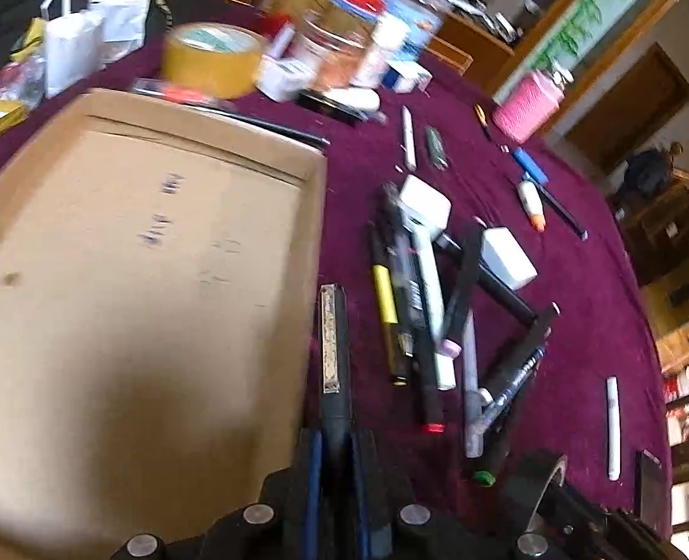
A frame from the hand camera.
How far is point (173, 61) from where the picture was taken?
Roughly 305 mm

Please tell me the depth of the purple desk @ (572, 319) as seen from the camera.
Roughly 397 mm

how far away is the black pen @ (333, 345) from point (530, 544)
Roughly 93 mm

How far does point (264, 455) lie from the point of view of this shot?
Roughly 166 mm

